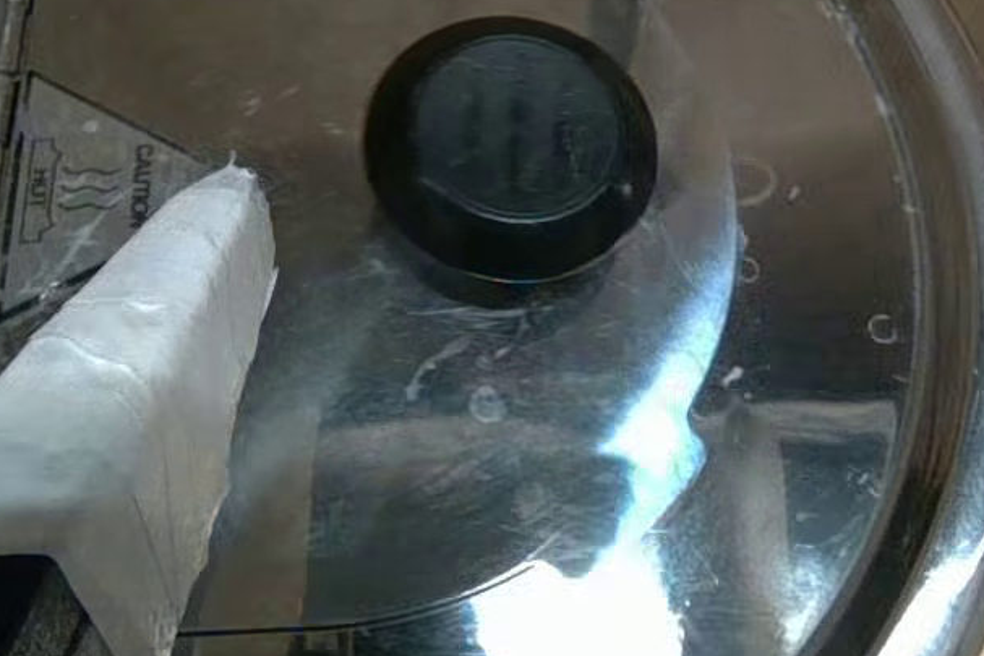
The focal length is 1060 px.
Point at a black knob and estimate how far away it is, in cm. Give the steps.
Position in the image: (508, 144)
Opposite edges: (365, 150), (655, 150)
Span in pixels = 655 - 365 = 290 px
Physical span ≈ 4.5 cm
Distance = focal length · physical span / span in pixels = 1060 · 4.5 / 290 = 16.4 cm
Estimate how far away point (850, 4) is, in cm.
21.7
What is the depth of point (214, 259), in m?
0.111
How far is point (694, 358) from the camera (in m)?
0.179
